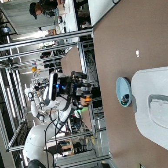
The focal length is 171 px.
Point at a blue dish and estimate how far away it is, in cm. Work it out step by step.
Pixel: (123, 91)
Opposite edges: (121, 77), (127, 106)
Apparent span = √((127 − 121)² + (106 − 77)²) = 30 px
Actual span ≈ 18.4 cm
Depth = focal length × actual span / apparent span = 171 × 18.4 / 30 = 104.9 cm
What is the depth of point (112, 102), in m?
1.325
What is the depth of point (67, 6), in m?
2.395
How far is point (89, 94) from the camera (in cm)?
68.0
